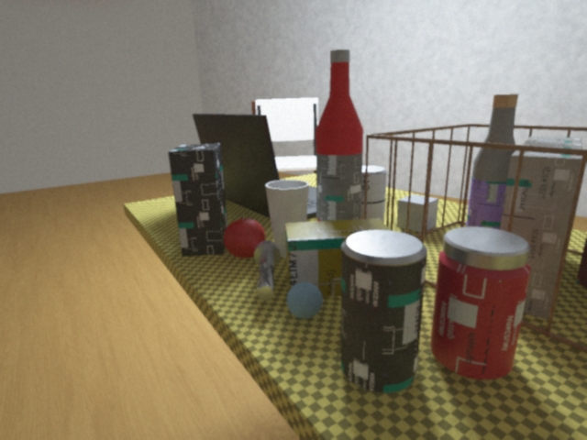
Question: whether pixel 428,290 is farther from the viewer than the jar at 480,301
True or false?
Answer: True

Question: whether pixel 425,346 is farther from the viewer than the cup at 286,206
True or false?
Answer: False

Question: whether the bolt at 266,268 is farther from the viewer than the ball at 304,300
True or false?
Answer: True

